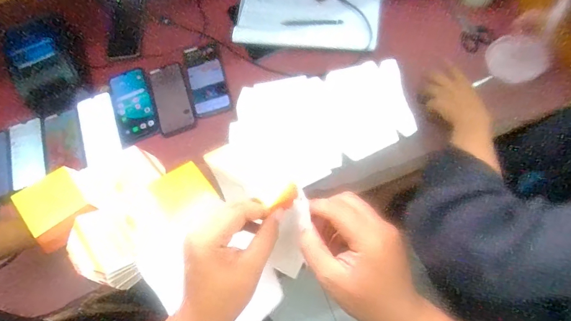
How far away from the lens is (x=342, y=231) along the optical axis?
0.319 m

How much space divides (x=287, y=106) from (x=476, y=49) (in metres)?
0.424

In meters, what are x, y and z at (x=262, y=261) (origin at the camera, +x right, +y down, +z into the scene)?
(-0.022, 0.097, 0.347)

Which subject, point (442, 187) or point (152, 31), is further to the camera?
point (152, 31)

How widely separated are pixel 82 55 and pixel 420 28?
75.1cm

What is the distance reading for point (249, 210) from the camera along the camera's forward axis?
34.2 centimetres

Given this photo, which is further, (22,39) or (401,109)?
(22,39)

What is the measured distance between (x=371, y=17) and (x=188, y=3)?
0.425 metres

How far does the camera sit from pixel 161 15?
33.22 inches

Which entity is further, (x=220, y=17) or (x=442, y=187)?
(x=220, y=17)

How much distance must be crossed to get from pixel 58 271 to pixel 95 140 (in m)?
0.335

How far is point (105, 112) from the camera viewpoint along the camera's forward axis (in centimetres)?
77.7

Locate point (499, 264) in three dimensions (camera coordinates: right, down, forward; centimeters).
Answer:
(23.6, 11.4, 40.1)

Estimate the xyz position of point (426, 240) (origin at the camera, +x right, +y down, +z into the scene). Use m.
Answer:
(0.175, 0.099, 0.453)

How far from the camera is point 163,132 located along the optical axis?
0.750 m

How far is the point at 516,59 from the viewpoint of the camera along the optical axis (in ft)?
2.246

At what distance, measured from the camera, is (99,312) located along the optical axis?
65.0cm

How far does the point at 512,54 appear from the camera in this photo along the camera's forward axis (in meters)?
0.695

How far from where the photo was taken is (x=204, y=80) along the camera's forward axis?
77.6 centimetres

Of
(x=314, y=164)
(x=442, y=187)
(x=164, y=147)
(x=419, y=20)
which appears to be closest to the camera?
(x=442, y=187)

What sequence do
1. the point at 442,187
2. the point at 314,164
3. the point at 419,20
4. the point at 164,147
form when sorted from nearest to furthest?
the point at 442,187 → the point at 314,164 → the point at 164,147 → the point at 419,20

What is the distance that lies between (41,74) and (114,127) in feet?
0.608

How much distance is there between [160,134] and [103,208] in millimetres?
199
